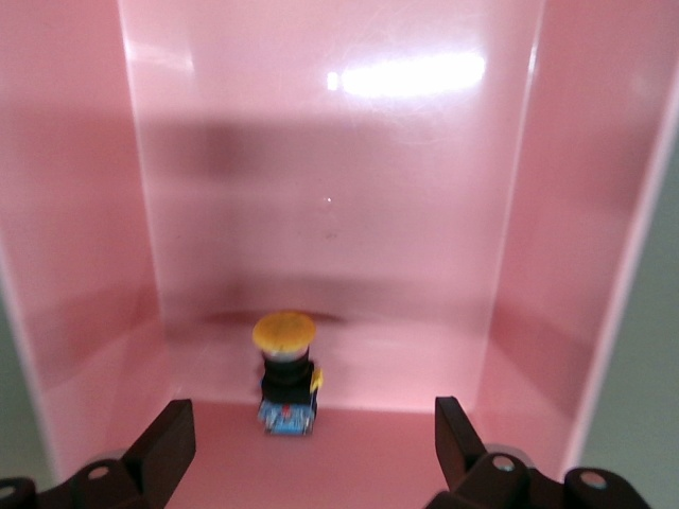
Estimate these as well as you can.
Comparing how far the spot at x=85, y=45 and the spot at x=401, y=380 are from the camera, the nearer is the spot at x=85, y=45.
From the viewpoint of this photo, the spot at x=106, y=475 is 10.2 centimetres away.
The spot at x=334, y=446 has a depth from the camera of 26.6 centimetres.
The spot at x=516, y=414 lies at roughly 22.4 centimetres from the camera.
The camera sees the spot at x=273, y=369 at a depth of 25.6 centimetres.
